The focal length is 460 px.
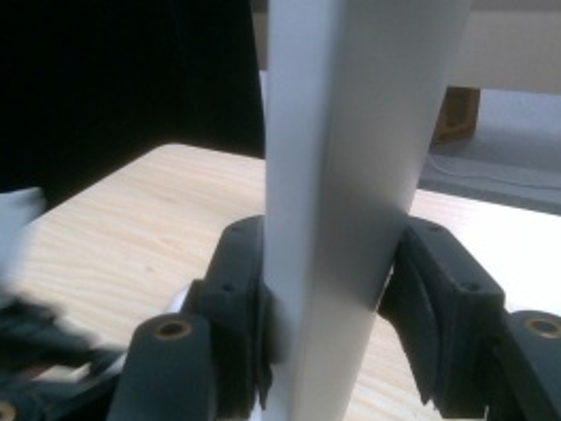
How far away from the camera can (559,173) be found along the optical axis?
159.6 cm

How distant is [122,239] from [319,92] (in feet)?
1.412

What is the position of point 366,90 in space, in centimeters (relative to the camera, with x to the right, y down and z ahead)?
(1.0, -1.4, 5.5)

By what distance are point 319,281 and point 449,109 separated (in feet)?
6.220

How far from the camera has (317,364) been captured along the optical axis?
8.4 centimetres

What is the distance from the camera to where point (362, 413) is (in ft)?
0.862

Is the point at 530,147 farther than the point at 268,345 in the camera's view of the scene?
Yes

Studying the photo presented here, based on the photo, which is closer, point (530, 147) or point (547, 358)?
point (547, 358)

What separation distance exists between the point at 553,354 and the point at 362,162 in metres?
0.037

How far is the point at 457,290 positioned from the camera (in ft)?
0.234

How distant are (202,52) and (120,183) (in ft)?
2.540

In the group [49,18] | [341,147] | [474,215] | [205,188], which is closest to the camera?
[341,147]

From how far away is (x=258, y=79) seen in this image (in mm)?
1393

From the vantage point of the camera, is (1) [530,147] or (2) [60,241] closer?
(2) [60,241]

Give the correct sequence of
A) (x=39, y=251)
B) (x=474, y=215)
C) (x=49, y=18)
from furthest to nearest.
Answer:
(x=49, y=18)
(x=39, y=251)
(x=474, y=215)

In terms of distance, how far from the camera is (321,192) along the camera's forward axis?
59 millimetres

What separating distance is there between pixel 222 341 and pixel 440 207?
1.266 ft

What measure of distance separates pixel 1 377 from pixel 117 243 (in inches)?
10.20

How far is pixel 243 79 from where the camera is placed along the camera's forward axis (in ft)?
4.409

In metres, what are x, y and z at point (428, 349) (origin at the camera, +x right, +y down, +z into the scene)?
(0.026, 0.024, 0.079)

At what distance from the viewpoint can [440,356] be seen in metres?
0.076

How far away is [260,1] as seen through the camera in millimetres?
1695

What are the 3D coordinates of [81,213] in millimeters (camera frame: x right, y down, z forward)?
(-214, 4, 502)
